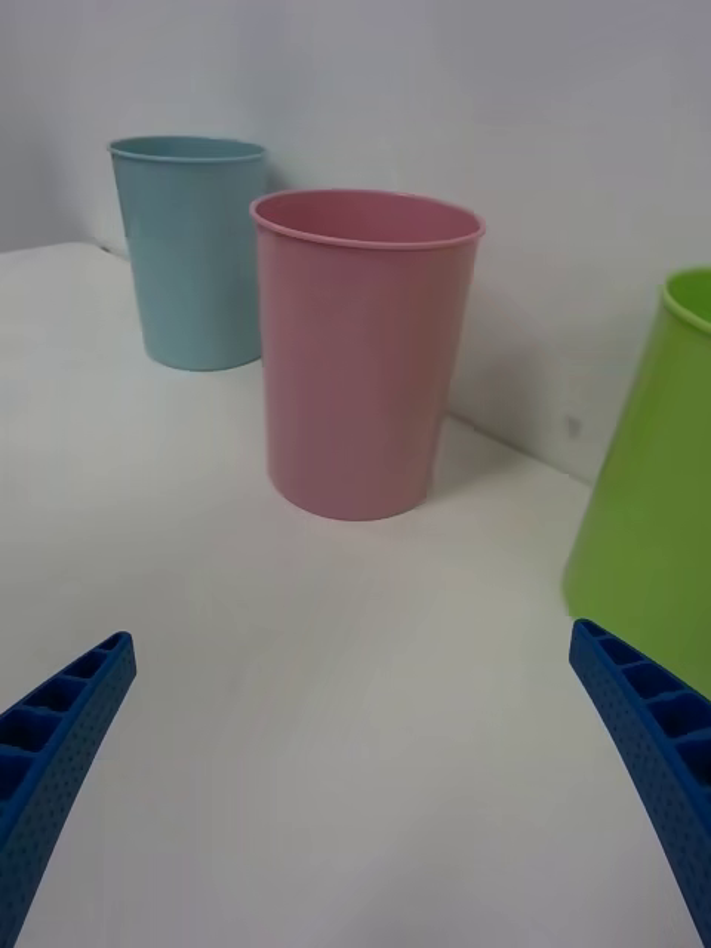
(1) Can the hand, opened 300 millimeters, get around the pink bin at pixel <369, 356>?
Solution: Yes.
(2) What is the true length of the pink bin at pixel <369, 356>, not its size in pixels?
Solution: 266 millimeters.
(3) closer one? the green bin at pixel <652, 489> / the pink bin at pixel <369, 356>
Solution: The green bin.
